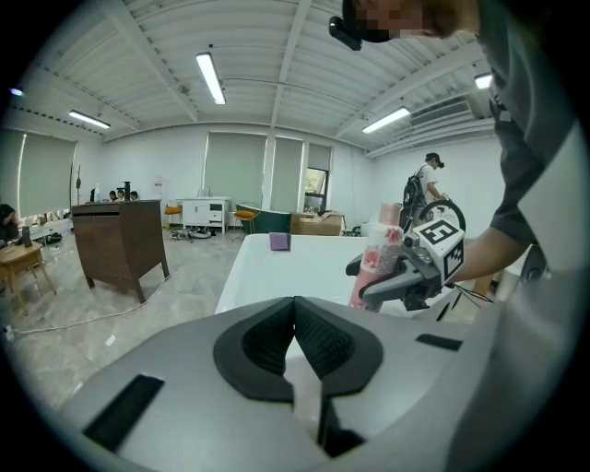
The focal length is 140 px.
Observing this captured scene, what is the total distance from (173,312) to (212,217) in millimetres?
2339

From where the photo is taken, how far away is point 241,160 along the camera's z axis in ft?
9.966

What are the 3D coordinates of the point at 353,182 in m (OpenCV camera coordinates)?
(1.735, -1.460, 3.681)

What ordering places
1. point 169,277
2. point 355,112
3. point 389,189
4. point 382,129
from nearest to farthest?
1. point 169,277
2. point 355,112
3. point 382,129
4. point 389,189

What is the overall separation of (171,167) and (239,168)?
1.715 m

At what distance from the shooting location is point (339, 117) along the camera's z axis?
8.012 feet

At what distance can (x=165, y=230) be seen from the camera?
98.07 inches

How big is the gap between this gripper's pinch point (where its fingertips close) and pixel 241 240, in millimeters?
2570

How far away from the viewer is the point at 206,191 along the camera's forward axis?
283.4 cm

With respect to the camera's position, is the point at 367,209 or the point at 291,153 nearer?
the point at 291,153

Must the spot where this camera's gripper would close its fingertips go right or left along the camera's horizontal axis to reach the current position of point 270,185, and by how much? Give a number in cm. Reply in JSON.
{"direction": "left", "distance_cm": 57.2}

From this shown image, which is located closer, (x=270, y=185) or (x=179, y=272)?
(x=179, y=272)

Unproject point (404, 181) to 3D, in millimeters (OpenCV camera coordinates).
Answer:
(2708, -1260, 2741)

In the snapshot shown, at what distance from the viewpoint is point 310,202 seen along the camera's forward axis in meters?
3.817

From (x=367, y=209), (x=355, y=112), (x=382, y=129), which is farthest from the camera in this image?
(x=367, y=209)

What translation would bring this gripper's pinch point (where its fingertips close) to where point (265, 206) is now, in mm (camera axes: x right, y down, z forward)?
(-693, -700, 3302)

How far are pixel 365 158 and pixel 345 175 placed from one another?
93.7 cm

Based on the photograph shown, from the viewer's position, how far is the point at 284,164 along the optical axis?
3.309 meters

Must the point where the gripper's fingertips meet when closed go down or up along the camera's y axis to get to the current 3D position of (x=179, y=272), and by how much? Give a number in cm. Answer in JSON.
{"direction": "down", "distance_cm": 36.4}

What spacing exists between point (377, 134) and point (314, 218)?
275.1 centimetres

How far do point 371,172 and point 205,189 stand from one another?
4.657 m

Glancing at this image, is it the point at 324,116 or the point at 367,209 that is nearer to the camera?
the point at 324,116

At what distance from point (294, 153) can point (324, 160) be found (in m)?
0.878

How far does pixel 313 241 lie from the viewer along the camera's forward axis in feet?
2.836

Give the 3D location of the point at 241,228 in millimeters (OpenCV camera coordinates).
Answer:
(-1291, -111, 3308)

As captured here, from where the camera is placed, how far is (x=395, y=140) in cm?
258.5

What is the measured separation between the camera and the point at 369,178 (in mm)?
3728
